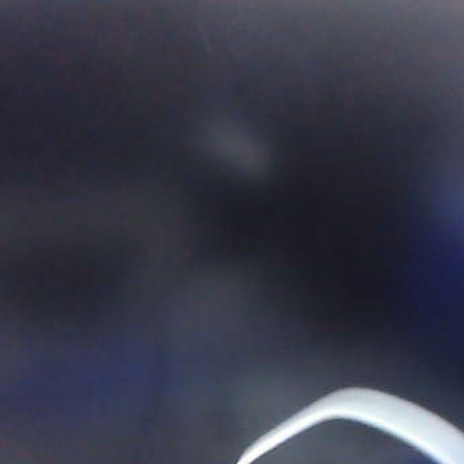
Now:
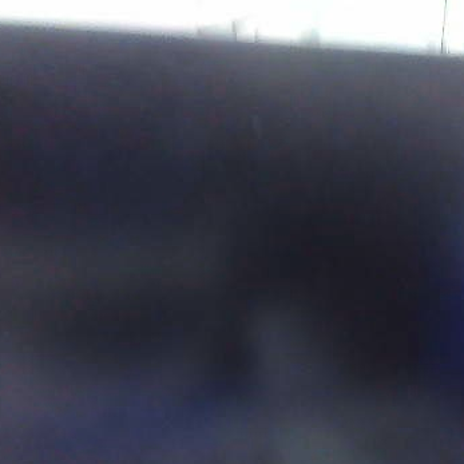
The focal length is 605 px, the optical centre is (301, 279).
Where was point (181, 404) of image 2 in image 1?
[126, 355]
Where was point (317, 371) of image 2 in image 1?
[276, 320]
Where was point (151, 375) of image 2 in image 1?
[92, 323]
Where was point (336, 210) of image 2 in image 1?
[297, 144]
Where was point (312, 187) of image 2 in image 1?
[270, 117]
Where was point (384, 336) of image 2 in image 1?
[348, 284]
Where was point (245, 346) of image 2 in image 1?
[197, 293]
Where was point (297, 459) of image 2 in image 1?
[255, 413]
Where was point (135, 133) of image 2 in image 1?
[64, 43]
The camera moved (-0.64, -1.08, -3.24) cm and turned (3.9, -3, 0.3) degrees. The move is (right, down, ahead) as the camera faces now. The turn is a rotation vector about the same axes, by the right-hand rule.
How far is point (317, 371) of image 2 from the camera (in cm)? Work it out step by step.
Same point in image 1: (276, 320)
Lens distortion: small
With the camera's turn undone = (276, 320) rotated by (-3.9, 3, -0.3) degrees = (308, 362)
Shift in x = 308 - 317 = -9 px, too small to triangulate
Depth by eye ≈ 43.6 cm
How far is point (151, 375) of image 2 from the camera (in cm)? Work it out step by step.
Same point in image 1: (92, 323)
Lens distortion: small
With the camera's turn undone = (92, 323) rotated by (-3.9, 3, -0.3) degrees = (126, 365)
Shift in x = 126 - 151 = -25 px
Pixels from centre = 126 - 301 = -175 px
Depth = (focal length * move right - pixels from centre * move ahead) / shift = (605 * (-0.64) - (-175) * (-3.24)) / (-25) = (-387.2 - 567) / (-25) = -954.2 / (-25) = 38.2 cm
